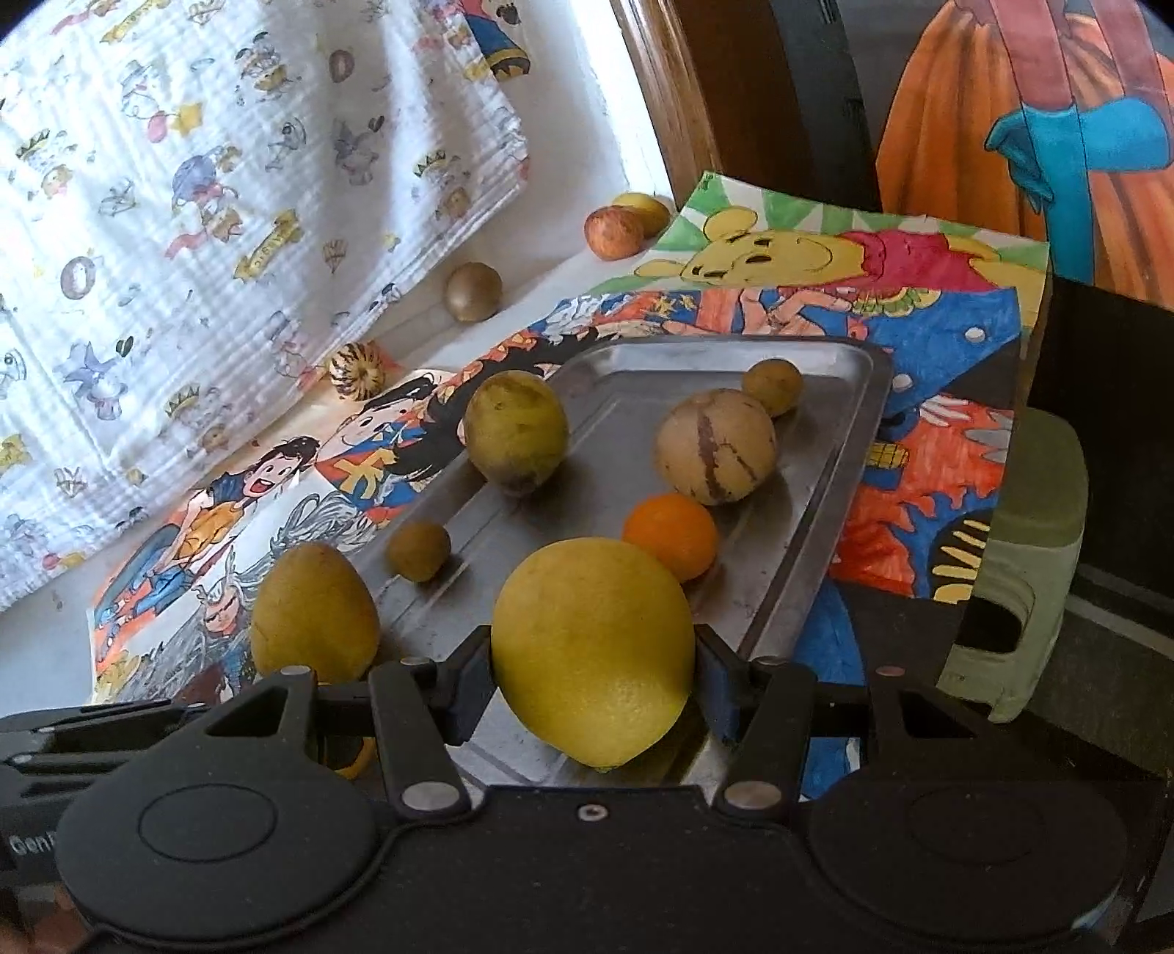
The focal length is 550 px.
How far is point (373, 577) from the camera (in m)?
0.249
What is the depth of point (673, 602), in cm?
11.9
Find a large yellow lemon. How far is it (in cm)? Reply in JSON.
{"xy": [592, 650], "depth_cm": 10.8}
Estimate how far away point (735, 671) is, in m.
0.101
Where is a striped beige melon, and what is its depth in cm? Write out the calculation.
Pixel: (713, 446)
Edge pixels: (654, 460), (776, 434)
Size in pixels = √((776 − 654)² + (460 − 434)²) = 125 px
Real size ≈ 4.9 cm
Distance = focal length × real size ÷ size in pixels = 550 × 4.9 ÷ 125 = 21.6 cm
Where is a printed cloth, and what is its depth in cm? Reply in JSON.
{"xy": [220, 221], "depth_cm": 32.2}
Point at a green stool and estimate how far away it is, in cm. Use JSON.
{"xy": [1027, 558], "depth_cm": 44.9}
